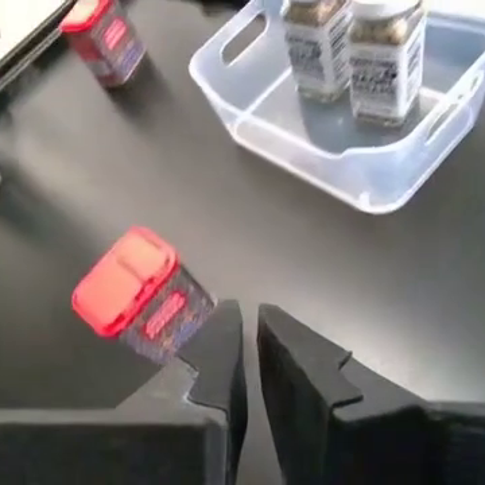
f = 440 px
Is the red lid at x=131, y=271 most distant from the right or left edge of the photo? Answer: right
To put the red boxy spice container at x=143, y=303 at the image centre by turning the camera, should the camera turn right or left? Answer: left
